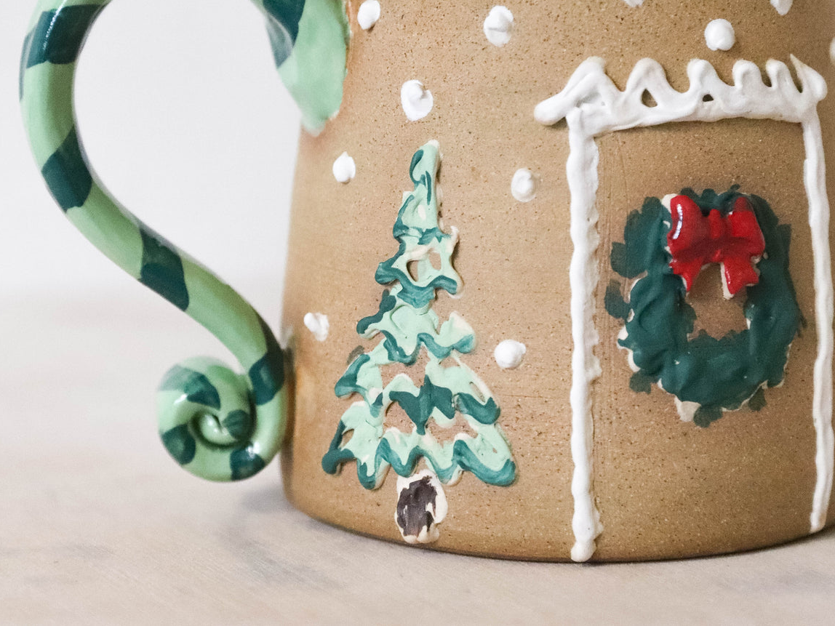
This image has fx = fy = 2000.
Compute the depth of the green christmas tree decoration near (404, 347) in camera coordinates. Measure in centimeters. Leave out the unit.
30.5

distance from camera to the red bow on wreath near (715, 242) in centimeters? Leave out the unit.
29.3

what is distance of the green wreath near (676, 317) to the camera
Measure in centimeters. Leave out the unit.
29.5

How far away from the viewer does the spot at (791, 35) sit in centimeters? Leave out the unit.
30.5

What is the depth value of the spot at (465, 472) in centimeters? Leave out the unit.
30.3

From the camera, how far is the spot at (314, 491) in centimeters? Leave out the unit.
32.3

